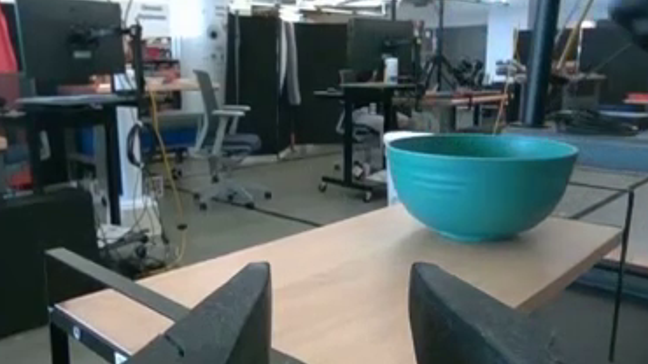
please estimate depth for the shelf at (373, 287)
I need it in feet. 1.2 feet
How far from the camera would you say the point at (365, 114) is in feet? 15.8 feet
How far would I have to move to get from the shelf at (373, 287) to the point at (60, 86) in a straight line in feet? 9.8 feet
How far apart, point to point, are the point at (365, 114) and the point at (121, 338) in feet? 15.1 feet
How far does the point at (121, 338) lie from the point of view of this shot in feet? 0.9 feet
